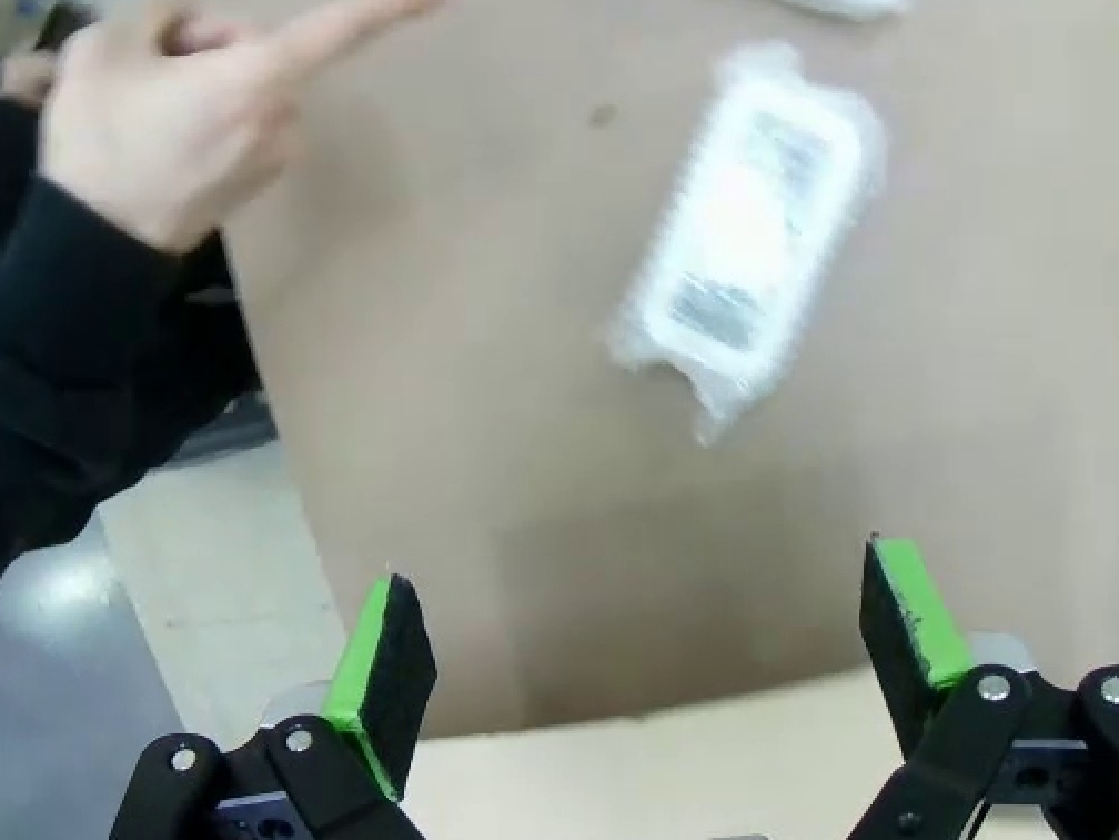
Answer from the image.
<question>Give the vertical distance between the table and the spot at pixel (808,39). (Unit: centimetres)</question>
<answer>Around 0.0cm</answer>
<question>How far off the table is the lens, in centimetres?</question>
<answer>Around 43.3cm</answer>
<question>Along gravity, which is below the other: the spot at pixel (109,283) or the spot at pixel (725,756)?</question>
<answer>The spot at pixel (725,756)</answer>
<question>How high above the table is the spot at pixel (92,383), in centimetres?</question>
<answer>Around 20.5cm</answer>
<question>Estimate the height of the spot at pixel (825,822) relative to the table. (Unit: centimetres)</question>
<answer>Around 11.0cm</answer>
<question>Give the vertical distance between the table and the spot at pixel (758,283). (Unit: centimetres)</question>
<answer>Around 5.1cm</answer>
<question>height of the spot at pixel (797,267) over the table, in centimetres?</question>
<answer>Around 5.1cm</answer>
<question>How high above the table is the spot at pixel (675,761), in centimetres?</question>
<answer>Around 11.6cm</answer>
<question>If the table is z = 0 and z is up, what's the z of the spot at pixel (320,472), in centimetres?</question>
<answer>Around 0.0cm</answer>
